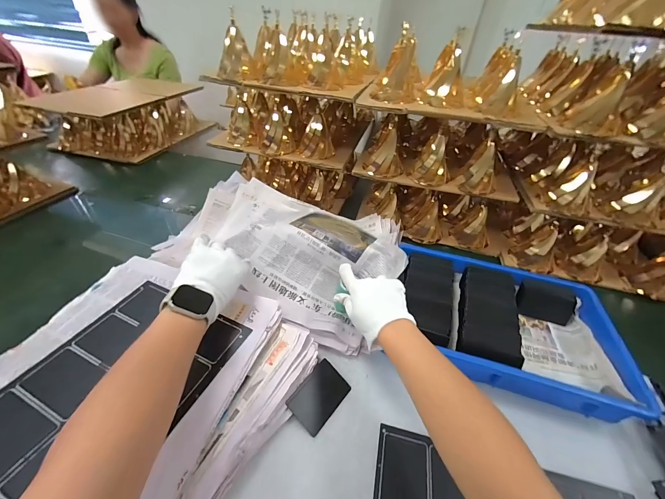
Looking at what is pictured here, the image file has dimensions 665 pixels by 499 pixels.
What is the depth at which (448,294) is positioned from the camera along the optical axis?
514mm

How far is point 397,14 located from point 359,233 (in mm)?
1620

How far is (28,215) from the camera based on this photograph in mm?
649

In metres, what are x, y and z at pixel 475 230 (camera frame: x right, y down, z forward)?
(0.347, -0.046, 0.686)

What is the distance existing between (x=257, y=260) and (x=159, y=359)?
261 millimetres

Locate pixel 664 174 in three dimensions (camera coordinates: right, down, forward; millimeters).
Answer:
(578, -130, 491)

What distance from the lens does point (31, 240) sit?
56.5cm

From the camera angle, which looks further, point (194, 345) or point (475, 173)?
point (475, 173)

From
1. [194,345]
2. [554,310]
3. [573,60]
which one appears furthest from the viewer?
[573,60]

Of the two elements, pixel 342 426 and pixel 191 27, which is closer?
pixel 342 426

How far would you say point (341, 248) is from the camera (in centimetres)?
52.5

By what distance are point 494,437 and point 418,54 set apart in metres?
1.878

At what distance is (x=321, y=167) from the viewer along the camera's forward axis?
2.143 feet

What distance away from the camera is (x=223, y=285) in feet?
1.239

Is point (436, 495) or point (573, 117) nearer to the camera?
point (436, 495)

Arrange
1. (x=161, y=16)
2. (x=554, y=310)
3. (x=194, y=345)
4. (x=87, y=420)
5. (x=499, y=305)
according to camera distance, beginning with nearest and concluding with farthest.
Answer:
1. (x=87, y=420)
2. (x=194, y=345)
3. (x=499, y=305)
4. (x=554, y=310)
5. (x=161, y=16)

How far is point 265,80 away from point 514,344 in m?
0.691

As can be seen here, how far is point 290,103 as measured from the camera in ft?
2.356

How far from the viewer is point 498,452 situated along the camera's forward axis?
226 millimetres

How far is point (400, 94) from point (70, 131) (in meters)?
1.023

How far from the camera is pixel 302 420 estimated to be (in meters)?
0.374

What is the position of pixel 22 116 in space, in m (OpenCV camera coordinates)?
(-1.059, -0.455, 0.962)

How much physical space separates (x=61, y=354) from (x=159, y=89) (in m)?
1.161
